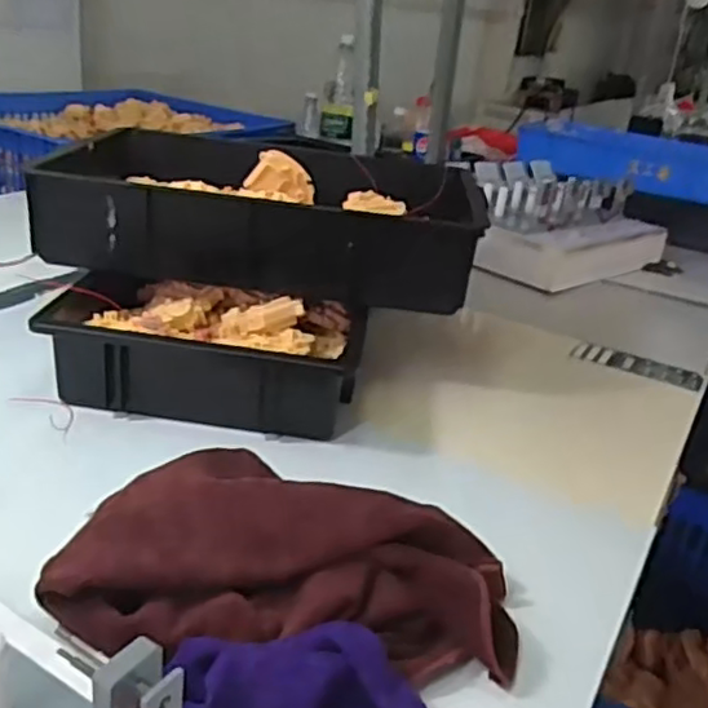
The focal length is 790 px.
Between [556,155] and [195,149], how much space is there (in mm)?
965

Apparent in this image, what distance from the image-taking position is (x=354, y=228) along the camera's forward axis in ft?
2.574

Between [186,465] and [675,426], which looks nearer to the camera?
[186,465]

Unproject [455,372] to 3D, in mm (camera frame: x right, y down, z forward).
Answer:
(123, 23, 954)

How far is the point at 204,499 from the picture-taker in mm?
536

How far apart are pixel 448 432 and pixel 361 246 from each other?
0.214m

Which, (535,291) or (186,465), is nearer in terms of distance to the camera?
(186,465)

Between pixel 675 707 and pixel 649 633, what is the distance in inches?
5.70

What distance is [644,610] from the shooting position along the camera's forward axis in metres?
1.446

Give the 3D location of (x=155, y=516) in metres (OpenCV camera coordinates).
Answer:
(-0.131, 0.107, 0.516)

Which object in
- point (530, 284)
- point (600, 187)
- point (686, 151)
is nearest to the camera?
point (530, 284)

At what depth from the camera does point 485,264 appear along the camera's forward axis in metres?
1.272

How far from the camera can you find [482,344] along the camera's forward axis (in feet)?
3.379

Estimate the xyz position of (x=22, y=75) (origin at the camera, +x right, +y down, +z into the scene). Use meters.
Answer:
(-0.972, -0.816, 2.301)

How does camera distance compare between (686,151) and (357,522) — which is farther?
(686,151)

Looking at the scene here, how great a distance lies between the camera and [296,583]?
52.6cm

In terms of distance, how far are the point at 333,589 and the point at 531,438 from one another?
0.378m

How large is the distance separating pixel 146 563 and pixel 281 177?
650mm

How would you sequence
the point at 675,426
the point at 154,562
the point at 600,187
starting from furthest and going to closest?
1. the point at 600,187
2. the point at 675,426
3. the point at 154,562

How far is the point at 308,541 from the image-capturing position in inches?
21.16

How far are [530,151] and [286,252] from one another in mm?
1134

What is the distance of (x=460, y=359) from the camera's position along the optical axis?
3.231 feet

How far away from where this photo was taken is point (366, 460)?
728mm
